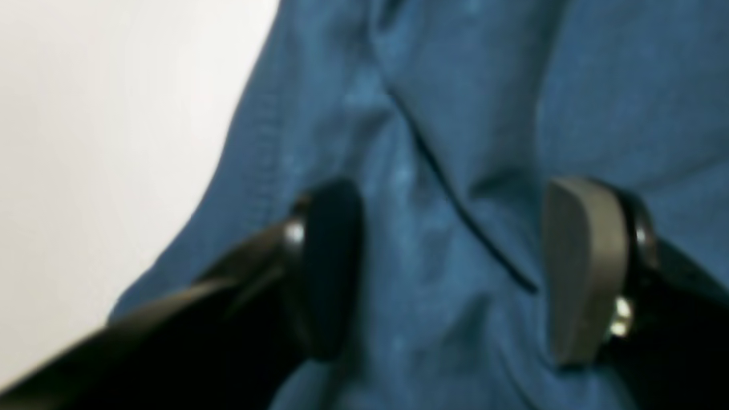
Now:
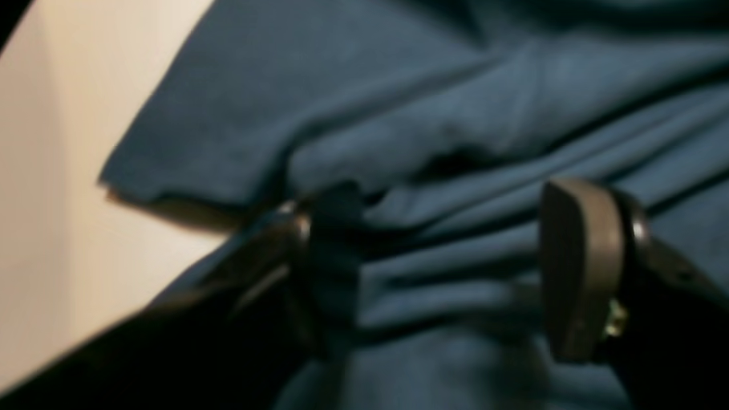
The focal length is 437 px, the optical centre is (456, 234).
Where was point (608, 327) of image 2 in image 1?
on the gripper
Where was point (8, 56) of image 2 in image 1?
out of view
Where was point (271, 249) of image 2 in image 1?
on the gripper
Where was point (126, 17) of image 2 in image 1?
out of view
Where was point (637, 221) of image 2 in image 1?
on the gripper
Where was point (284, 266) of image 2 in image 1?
on the gripper
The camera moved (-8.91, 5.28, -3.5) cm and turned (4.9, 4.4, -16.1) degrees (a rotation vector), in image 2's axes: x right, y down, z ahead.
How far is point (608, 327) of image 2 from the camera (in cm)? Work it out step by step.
Match in image 1: it moves with the camera, so can't triangulate
Estimated depth ≈ 8.7 cm
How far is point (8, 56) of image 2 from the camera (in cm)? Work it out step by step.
Match in image 1: out of view, so can't triangulate
Estimated depth ≈ 19.1 cm
